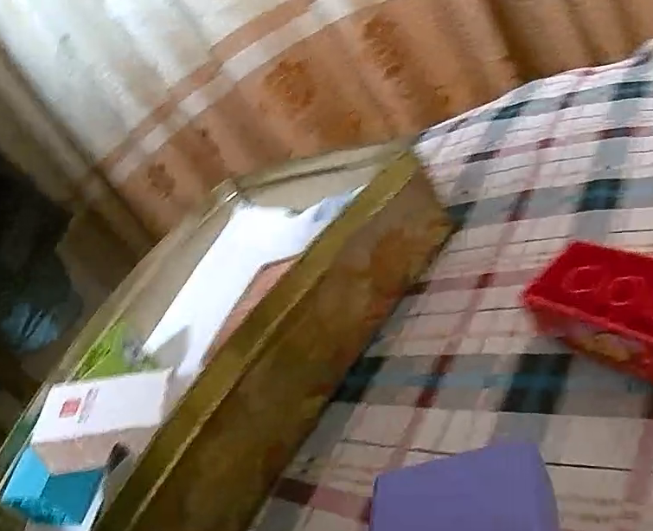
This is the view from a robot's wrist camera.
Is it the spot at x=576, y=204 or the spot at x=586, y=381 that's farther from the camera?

the spot at x=576, y=204

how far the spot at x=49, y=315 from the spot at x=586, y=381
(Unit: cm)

around 94.3 cm

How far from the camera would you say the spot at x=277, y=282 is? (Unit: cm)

around 20.1 cm

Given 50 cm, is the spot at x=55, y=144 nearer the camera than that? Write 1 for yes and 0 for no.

0

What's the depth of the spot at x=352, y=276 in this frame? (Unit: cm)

around 22.4 cm

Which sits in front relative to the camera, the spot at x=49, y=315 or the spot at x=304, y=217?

the spot at x=304, y=217

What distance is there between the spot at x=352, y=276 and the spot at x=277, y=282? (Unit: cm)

around 3.7 cm

